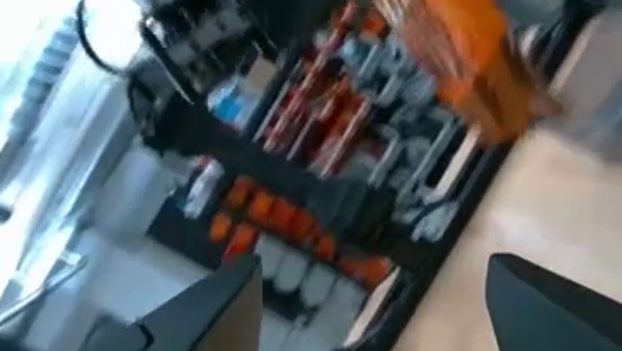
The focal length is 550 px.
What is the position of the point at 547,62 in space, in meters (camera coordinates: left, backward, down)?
(-0.297, -0.683, -0.142)

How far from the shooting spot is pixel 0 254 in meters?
4.198

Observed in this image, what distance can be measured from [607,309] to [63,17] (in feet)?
13.877

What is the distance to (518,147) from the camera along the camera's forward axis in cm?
67.3

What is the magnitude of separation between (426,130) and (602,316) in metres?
2.335

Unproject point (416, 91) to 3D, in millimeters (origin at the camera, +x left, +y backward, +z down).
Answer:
(-453, -2353, -360)

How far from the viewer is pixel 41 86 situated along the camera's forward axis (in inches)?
157.22

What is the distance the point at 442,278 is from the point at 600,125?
0.315 meters

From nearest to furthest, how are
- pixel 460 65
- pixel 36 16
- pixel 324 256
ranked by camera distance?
pixel 460 65
pixel 324 256
pixel 36 16

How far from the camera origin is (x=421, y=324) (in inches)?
25.71

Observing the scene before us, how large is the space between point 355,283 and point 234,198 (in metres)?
0.788

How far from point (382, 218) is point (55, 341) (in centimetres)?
486.7

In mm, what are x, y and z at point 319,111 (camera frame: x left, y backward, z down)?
(-38, -2383, -275)

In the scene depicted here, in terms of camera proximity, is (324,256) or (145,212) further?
(145,212)

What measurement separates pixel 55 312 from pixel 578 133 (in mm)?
5049

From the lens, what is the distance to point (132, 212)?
4648mm

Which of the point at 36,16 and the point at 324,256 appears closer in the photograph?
the point at 324,256

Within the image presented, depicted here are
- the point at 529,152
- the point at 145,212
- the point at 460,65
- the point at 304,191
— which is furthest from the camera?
the point at 145,212

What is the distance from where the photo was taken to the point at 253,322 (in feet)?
0.315

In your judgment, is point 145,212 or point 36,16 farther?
point 145,212

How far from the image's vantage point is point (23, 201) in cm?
422.8

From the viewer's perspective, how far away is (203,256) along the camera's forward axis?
15.389 feet

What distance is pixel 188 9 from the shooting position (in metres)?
0.327
